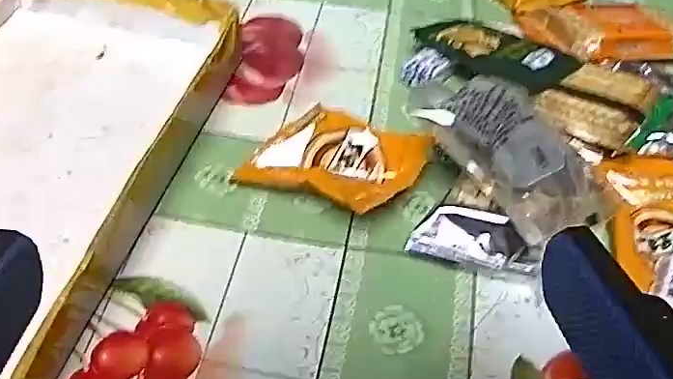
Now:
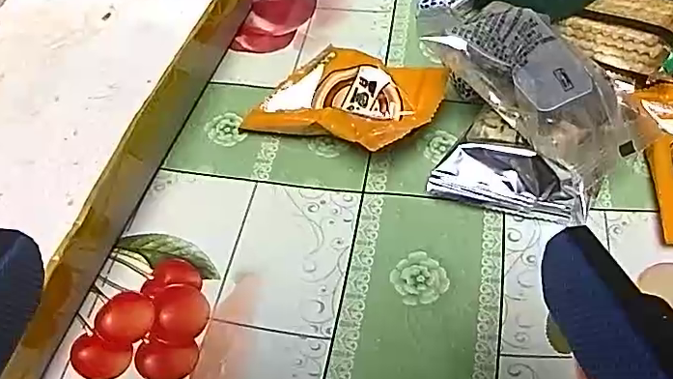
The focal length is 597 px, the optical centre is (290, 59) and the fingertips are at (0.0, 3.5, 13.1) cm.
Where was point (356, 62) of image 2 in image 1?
[344, 124]
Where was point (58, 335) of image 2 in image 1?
[55, 368]
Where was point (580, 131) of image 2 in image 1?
[550, 201]
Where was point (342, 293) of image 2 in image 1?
[325, 340]
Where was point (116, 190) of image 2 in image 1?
[116, 235]
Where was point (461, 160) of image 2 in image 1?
[438, 223]
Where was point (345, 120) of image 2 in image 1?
[332, 180]
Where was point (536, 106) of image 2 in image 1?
[512, 180]
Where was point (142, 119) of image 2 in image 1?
[144, 167]
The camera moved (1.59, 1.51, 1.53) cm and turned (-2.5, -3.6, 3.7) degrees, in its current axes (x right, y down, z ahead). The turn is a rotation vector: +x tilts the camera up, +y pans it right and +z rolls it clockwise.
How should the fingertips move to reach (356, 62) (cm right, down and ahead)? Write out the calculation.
In image 1: (344, 124)
Lens distortion: small
Without the rotation = (344, 124) rotated by (2.5, 3.6, -3.7) degrees = (385, 93)
Parallax in y = 93 - 62 = 31 px
Pixels from centre = 93 - 59 = 34 px
Depth = (focal length * move down - pixels from centre * move ahead) / parallax = (597 * 1.51 - 34 * 1.53) / 31 = (901.47 - 52.02) / 31 = 849.45 / 31 = 27.4 cm
Right of the camera = (x - centre x) * depth / focal length = (356 - 290) * 27.4 / 597 = 3.0 cm
Down from the camera = (y - centre y) * depth / focal length = (62 - 59) * 27.4 / 597 = 0.1 cm
From the fingertips = (right, down, depth) - fingertips = (3.0, 0.1, 27.4) - (0.0, 3.5, 13.1) = (3.0, -3.4, 14.3) cm
Would closing now pinch that exact spot? no
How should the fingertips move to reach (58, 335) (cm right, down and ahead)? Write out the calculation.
In image 1: (55, 368)
Lens distortion: noticeable, but triangulation still works here
Without the rotation = (55, 368) rotated by (2.5, 3.6, -3.7) degrees = (120, 342)
Parallax in x = 120 - 58 = 62 px
Pixels from centre = 120 - 290 = -170 px
Depth = (focal length * move right - pixels from centre * move ahead) / parallax = (597 * 1.59 - (-170) * 1.53) / 62 = (949.23 - (-260.1)) / 62 = 1209.33 / 62 = 19.5 cm
Right of the camera: about -8.7 cm
Down from the camera: about 10.4 cm
From the fingertips = (right, down, depth) - fingertips = (-8.7, 10.4, 19.5) - (0.0, 3.5, 13.1) = (-8.7, 6.9, 6.4) cm
Would closing now pinch that exact spot? no
